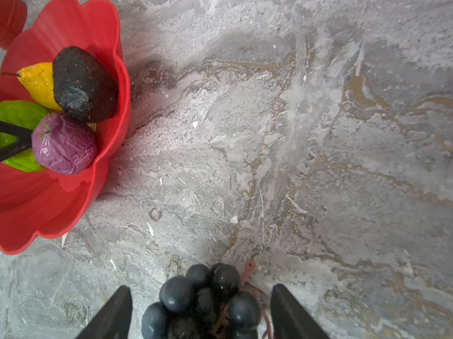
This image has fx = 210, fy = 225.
[request] Relative to the red scalloped fruit bowl seen at [33, 204], is steering to the right a move toward or away from it?
[reply] away from
[request] To get closer to the dark avocado, which way should the gripper slide sideways in the camera's view, right or left?
[reply] left
[request] From the camera's view, which side of the gripper, left or right, is opposite the side the dark avocado is on?
[reply] right
